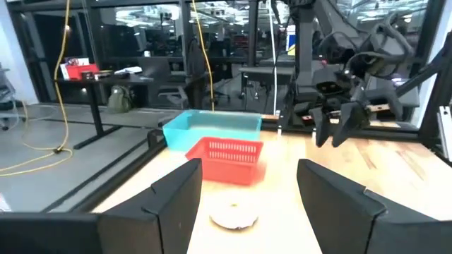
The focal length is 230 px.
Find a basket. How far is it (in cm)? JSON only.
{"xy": [233, 165], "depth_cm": 47.0}
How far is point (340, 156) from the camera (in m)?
0.594
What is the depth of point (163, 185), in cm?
7.6
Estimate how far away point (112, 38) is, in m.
3.631
